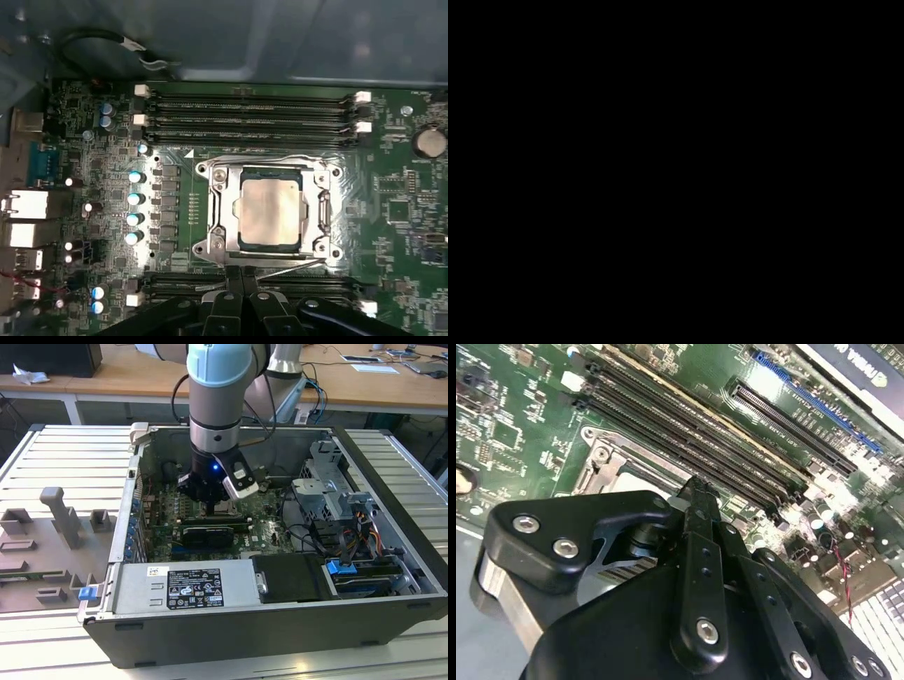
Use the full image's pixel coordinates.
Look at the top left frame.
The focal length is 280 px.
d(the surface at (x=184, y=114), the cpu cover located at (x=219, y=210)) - 7cm
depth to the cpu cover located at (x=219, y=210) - 19cm
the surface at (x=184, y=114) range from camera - 19cm
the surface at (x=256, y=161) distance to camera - 19cm
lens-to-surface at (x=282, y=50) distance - 16cm
